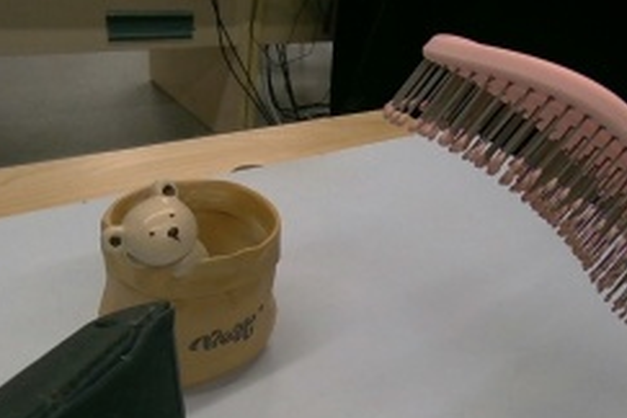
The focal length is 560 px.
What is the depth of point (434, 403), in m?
0.303
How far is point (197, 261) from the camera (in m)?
0.231
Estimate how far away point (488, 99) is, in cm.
14.9
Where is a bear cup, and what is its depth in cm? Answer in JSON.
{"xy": [192, 277], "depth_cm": 23.3}
